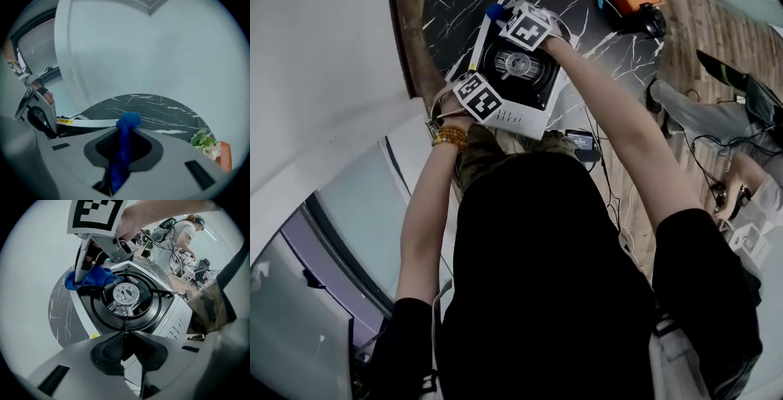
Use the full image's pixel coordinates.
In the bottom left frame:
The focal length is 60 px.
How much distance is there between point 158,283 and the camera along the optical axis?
0.17m

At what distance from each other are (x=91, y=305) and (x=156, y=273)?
0.41 metres

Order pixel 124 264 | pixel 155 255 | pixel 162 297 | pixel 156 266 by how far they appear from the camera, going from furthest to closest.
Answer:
pixel 155 255, pixel 156 266, pixel 124 264, pixel 162 297

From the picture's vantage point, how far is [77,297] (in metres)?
0.13

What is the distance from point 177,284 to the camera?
4.807ft

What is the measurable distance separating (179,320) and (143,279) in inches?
5.96

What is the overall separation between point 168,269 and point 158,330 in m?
2.59

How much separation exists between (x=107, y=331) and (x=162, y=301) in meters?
0.15

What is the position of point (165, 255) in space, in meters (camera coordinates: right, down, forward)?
(1.332, -1.514, 1.466)

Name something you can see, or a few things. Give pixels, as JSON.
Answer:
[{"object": "round black burner ring", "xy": [114, 314]}]

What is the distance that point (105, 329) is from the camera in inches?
4.14

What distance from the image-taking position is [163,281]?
0.31 metres

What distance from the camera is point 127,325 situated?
11.2 cm

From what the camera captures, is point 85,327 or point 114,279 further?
point 114,279

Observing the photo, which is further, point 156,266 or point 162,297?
point 156,266

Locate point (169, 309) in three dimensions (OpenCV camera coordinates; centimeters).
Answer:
(11.0, 2.3, 13.1)

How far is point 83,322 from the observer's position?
4.22 inches

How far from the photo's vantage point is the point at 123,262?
0.22 m
